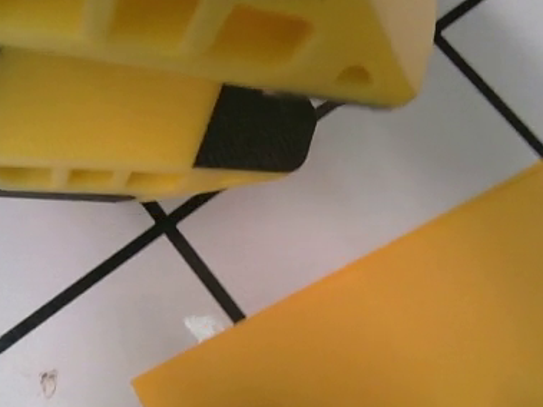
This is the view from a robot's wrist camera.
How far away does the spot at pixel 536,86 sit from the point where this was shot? 17.6 centimetres.
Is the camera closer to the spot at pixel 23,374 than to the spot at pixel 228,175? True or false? False.
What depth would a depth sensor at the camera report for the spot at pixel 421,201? 16.3 centimetres.
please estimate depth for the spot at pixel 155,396 14.3 centimetres.
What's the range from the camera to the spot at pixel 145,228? 15.7 centimetres.
